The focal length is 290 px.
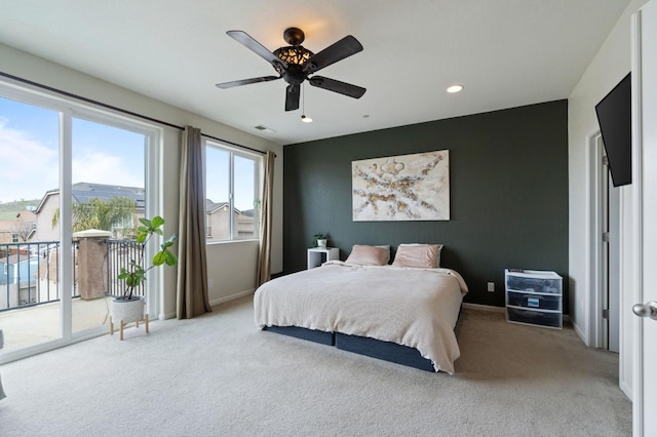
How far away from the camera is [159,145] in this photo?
367 centimetres

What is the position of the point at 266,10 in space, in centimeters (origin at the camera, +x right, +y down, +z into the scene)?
(-44, -146, 204)

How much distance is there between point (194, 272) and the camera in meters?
3.80

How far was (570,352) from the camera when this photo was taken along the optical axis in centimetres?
265

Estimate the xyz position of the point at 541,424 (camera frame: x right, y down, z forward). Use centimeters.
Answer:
(126, 122, 172)

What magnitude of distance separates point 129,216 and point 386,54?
3.34 metres

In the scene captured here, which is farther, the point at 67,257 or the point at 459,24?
the point at 67,257

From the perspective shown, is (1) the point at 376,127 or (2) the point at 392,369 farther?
(1) the point at 376,127

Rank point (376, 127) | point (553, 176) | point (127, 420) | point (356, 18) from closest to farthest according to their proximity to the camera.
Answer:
point (127, 420) → point (356, 18) → point (553, 176) → point (376, 127)

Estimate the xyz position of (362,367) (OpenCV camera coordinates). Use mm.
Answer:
(286, 1243, 2416)

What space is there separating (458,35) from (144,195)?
3.75 m

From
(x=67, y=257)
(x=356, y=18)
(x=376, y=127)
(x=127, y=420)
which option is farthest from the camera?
(x=376, y=127)

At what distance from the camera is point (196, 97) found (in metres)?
3.48

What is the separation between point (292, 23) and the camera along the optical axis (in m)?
2.16

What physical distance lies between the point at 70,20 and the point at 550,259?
5.31 meters

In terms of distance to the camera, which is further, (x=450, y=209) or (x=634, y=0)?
(x=450, y=209)

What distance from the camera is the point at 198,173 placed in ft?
12.7

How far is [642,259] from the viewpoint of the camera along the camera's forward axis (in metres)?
0.95

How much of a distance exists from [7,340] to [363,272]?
3.53 m

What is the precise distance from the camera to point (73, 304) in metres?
3.02

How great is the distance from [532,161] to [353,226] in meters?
2.67

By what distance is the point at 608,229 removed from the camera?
8.93 feet

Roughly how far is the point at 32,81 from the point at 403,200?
14.3 ft
